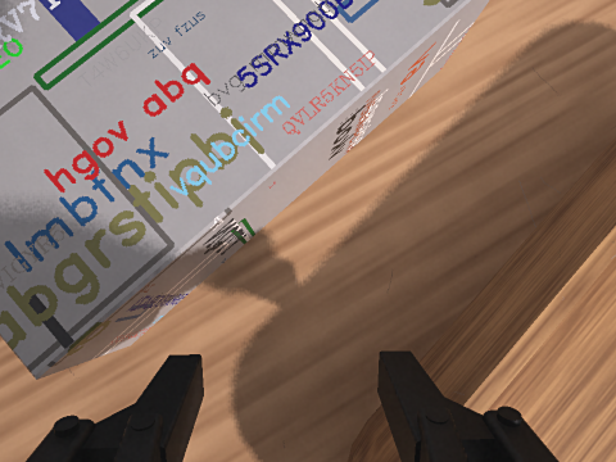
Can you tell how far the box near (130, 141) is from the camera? 10cm
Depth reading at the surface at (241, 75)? 10cm
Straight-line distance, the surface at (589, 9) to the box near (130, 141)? 19cm
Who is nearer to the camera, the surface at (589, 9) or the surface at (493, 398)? the surface at (493, 398)
